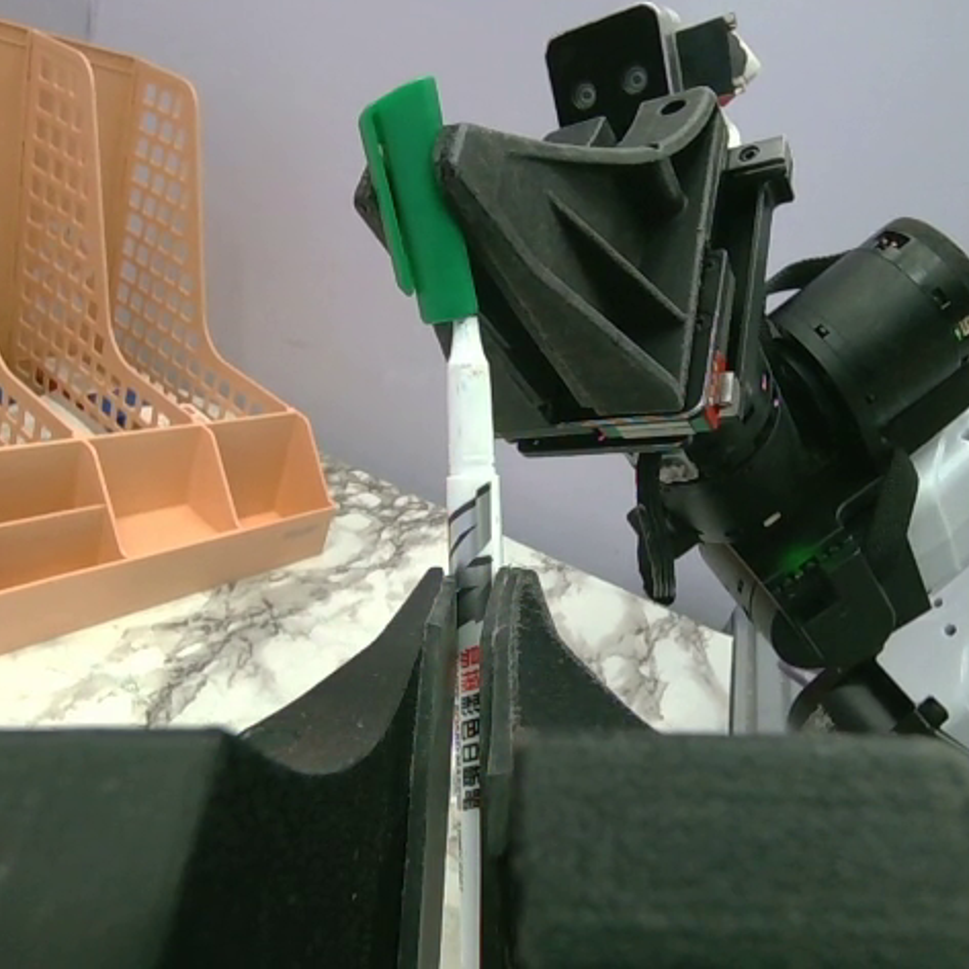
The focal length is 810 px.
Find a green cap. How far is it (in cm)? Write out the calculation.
Position in the image: (400, 123)
Opposite edges: (395, 90), (438, 321)
Apparent span = √((438 - 395)² + (321 - 90)²) = 235 px
Real span ≈ 3.9 cm
Distance = focal length × real span / apparent span = 810 × 3.9 / 235 = 13.4 cm
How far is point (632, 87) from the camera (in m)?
0.260
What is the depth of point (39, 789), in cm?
3.2
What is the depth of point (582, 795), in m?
0.032
